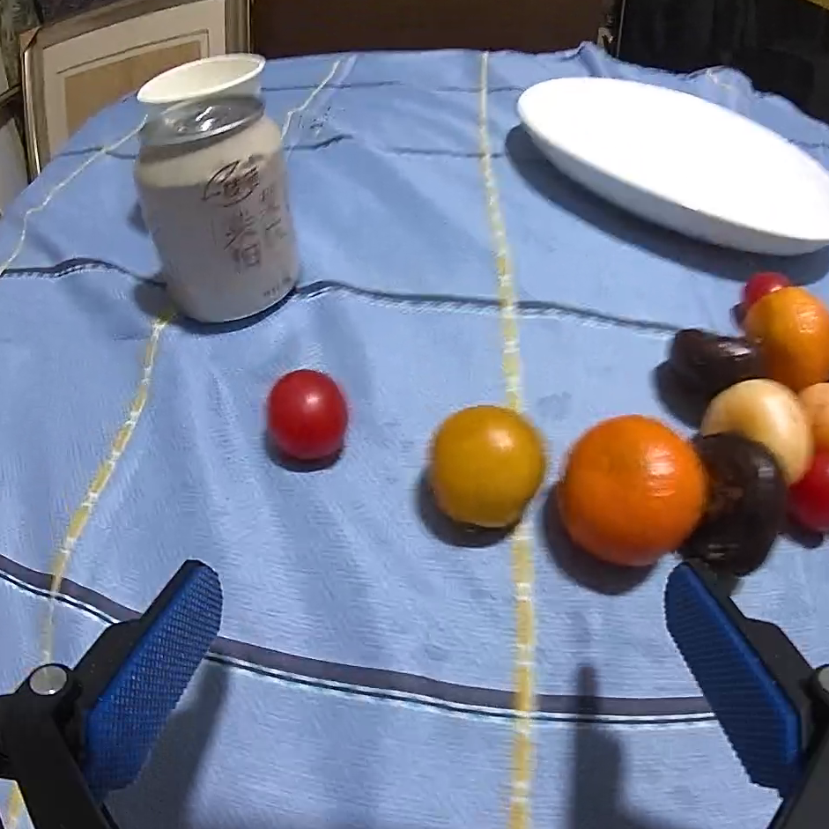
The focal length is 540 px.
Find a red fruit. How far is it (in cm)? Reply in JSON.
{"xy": [305, 402], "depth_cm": 17.3}
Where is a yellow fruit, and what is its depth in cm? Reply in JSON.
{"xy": [485, 453], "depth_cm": 15.4}
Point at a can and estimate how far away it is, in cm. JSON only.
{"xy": [211, 171], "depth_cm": 17.1}
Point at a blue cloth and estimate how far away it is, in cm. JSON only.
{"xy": [319, 803], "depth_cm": 11.6}
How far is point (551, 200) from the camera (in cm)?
30.5
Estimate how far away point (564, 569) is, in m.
0.164
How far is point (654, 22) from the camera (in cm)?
228.6
